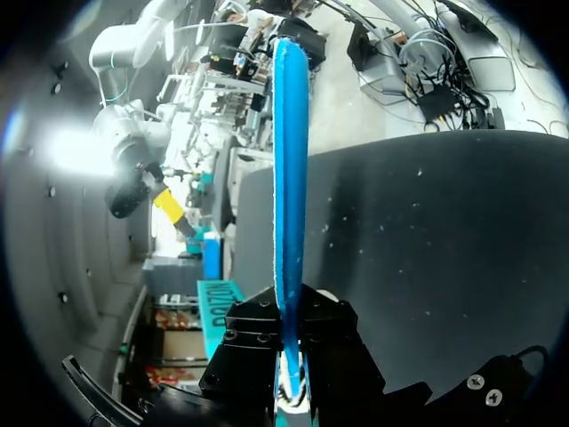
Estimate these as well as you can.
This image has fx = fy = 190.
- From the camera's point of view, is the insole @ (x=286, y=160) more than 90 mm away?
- no
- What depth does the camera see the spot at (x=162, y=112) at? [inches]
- about 37.8 in
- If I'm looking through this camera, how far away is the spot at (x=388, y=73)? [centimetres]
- about 54.1 cm
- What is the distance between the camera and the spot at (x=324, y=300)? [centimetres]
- about 9.2 cm
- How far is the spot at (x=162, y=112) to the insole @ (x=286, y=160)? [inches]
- about 58.6 in
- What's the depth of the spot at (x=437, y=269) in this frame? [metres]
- about 0.112 m
